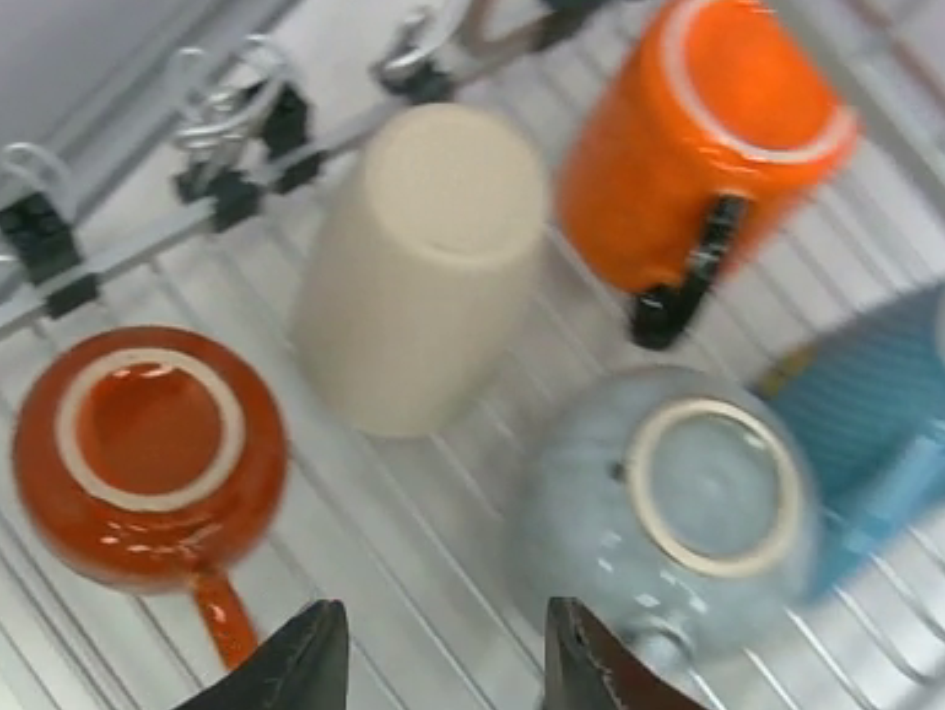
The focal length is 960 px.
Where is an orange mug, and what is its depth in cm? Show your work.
Position in the image: (700, 131)
Edge pixels: (610, 82), (765, 236)
Size in pixels = sqrt((765 - 610)^2 + (236 - 82)^2) = 218 px
Physical size ≈ 7.7 cm
Depth = focal length * physical size / size in pixels = 960 * 7.7 / 218 = 33.9 cm
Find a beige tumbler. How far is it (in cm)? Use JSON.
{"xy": [420, 266], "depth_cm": 25.8}
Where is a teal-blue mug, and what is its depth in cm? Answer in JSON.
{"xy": [929, 401], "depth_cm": 29.1}
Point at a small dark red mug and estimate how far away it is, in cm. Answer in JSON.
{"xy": [150, 453], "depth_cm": 27.2}
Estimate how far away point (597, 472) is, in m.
0.274
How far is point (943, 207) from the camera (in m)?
0.230
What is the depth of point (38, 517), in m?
0.274
